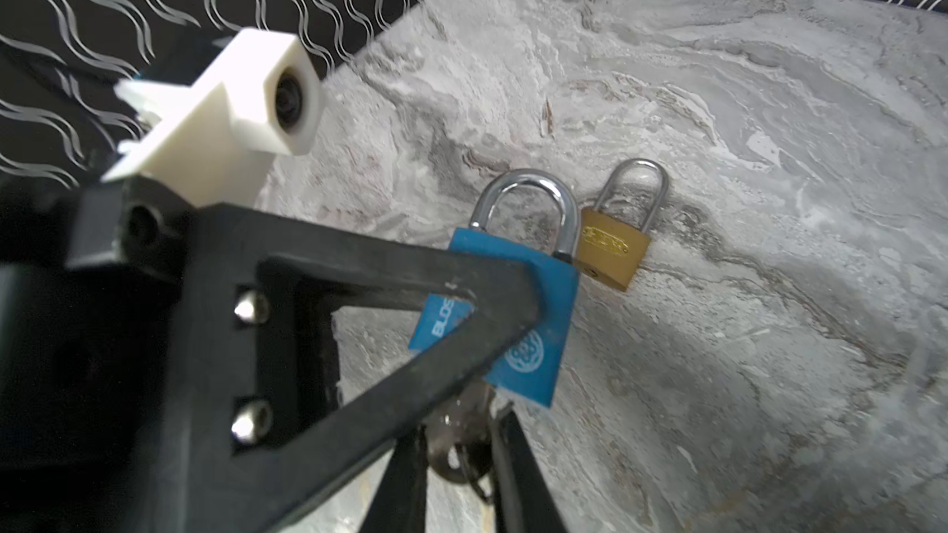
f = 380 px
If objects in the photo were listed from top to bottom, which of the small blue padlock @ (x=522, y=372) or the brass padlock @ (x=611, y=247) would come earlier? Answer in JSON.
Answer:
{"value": "the brass padlock"}
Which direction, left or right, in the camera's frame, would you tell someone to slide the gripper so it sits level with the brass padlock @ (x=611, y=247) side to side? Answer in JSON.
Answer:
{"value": "right"}
